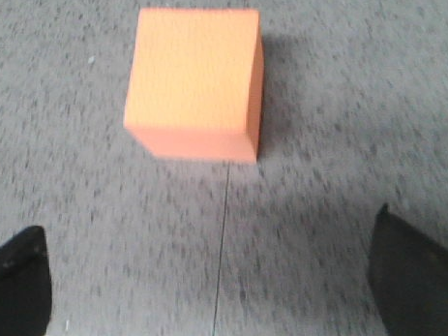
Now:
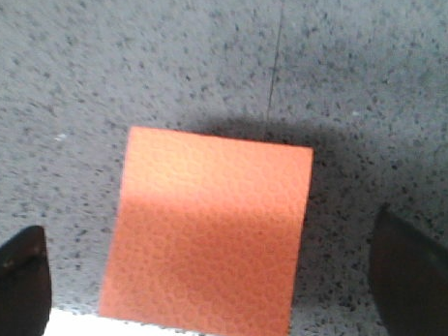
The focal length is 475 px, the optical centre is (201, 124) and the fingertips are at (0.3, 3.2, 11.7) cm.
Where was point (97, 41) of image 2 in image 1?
out of view
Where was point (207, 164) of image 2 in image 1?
[190, 27]
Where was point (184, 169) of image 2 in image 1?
[176, 31]
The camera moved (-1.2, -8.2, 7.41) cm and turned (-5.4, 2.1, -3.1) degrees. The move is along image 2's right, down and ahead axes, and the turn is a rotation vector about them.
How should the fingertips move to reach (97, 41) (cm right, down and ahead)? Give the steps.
Same point in image 1: out of view, so can't triangulate
Depth by eye ~ 23.4 cm
Right of the camera = (x - centre x) * depth / focal length = (97 - 201) * 23.4 / 475 = -5.1 cm
Down from the camera = (y - centre y) * depth / focal length = (41 - 124) * 23.4 / 475 = -4.1 cm
Offset = (right, down, depth) - fingertips = (-5.1, -4.1, 23.4) - (0.3, 3.2, 11.7) = (-5.4, -7.3, 11.7) cm
Between the fingers? no
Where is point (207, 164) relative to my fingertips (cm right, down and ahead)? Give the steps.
Same point in image 1: (190, 27)
Lens distortion: small
With the camera's turn undone = (190, 27) rotated by (5.4, -2.1, 3.1) degrees = (179, -22)
Parallax in y = -22 - 164 = -186 px
Pixels from centre = -22 - 124 = -146 px
Depth = (focal length * move down - pixels from centre * move ahead) / parallax = (475 * (-8.2) - (-146) * 7.41) / (-186) = (-3895 - (-1081.86)) / (-186) = -2813.14 / (-186) = 15.1 cm
Right of the camera = (x - centre x) * depth / focal length = (207 - 201) * 15.1 / 475 = 0.2 cm
Down from the camera = (y - centre y) * depth / focal length = (164 - 124) * 15.1 / 475 = 1.3 cm
Offset = (right, down, depth) - fingertips = (0.2, 1.3, 15.1) - (0.3, 3.2, 11.7) = (-0.1, -1.9, 3.4) cm
Between the fingers? no
